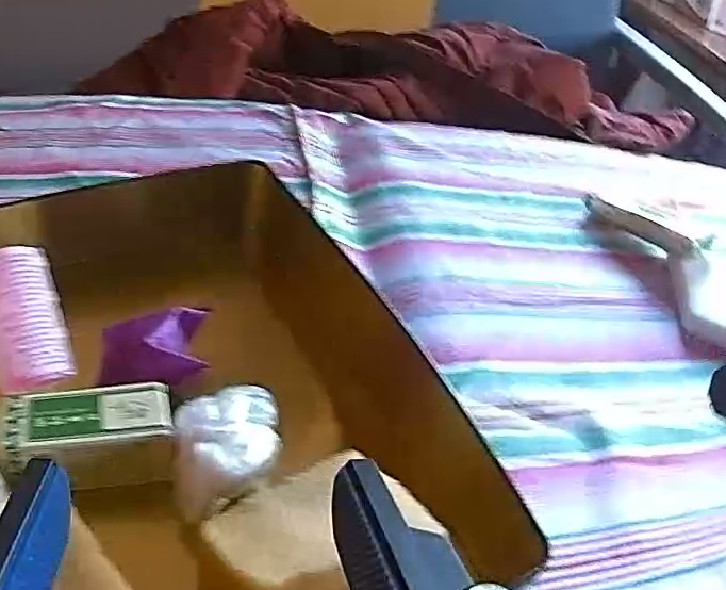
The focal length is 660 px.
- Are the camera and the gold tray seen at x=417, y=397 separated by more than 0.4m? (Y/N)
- N
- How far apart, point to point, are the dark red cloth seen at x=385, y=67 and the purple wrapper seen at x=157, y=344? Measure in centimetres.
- approx. 48.7cm
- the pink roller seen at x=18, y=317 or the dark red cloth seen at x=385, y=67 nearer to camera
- the pink roller
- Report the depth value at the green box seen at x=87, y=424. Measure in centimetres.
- approx. 24.0cm
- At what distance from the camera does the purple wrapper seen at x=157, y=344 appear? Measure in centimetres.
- approx. 27.3cm
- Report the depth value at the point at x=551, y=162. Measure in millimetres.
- approx. 567mm
